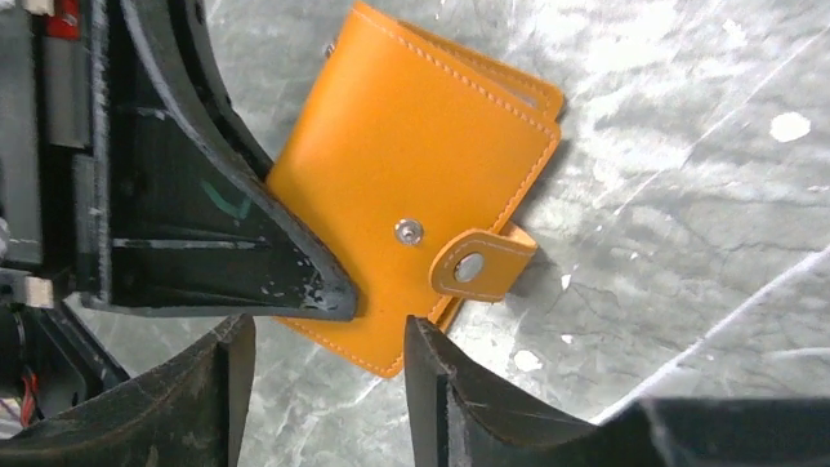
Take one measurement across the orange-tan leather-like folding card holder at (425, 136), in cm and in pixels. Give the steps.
Real size: about 11.0 cm
Edges: (334, 351), (480, 55)
Apparent size = sqrt((480 - 334)^2 + (351 - 55)^2) = 330 px
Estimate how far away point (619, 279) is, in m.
0.165
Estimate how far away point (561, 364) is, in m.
0.175
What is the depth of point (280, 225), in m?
0.177
